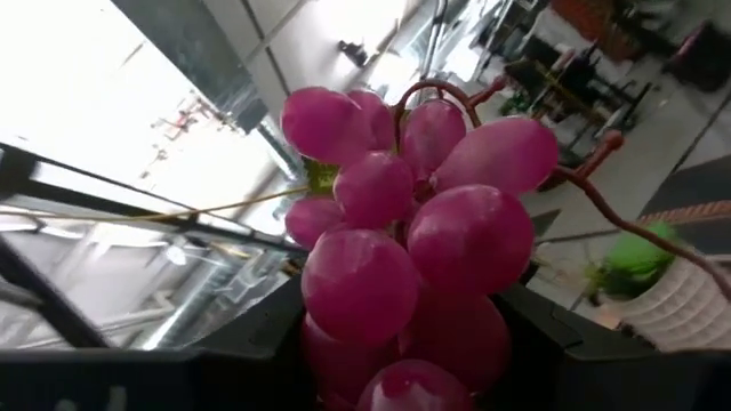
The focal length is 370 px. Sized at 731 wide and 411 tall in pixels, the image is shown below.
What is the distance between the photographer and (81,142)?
2.338m

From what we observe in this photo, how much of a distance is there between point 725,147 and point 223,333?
314.9cm

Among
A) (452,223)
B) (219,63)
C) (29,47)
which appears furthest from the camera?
(219,63)

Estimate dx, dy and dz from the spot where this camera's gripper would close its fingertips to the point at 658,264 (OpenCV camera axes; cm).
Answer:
(37.2, 5.5, 36.7)

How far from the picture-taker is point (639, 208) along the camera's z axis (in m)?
2.593

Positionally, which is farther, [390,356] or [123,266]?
[123,266]

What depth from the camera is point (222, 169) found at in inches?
142.40

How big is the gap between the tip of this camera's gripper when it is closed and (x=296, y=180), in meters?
4.882

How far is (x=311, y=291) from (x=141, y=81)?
2.900 m

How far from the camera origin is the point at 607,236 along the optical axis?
2.747 m

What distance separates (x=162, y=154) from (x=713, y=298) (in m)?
3.207

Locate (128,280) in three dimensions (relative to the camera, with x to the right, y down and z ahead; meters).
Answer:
(-2.351, 0.732, 3.704)

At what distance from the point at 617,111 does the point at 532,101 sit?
0.876 metres

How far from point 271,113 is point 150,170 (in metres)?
1.300

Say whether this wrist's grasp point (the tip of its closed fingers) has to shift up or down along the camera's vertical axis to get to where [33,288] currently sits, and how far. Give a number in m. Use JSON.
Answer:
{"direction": "down", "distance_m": 0.118}

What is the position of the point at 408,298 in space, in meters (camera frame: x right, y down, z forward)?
(0.008, 0.016, 0.067)

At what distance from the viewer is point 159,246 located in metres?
3.807

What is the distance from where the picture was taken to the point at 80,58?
6.759 feet

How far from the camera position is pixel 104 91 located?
89.56 inches

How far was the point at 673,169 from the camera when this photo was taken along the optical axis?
8.436 feet

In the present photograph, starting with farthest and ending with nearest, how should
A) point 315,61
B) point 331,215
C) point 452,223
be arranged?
point 315,61
point 331,215
point 452,223

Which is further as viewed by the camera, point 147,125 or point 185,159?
point 185,159

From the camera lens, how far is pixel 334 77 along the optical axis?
4.364 meters

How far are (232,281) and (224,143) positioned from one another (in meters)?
2.411

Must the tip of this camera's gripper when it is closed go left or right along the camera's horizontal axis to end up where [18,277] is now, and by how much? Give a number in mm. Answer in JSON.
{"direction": "left", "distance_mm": 593}

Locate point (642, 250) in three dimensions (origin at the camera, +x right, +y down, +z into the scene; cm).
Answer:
(37.8, 5.8, 49.6)

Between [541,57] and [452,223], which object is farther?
[541,57]
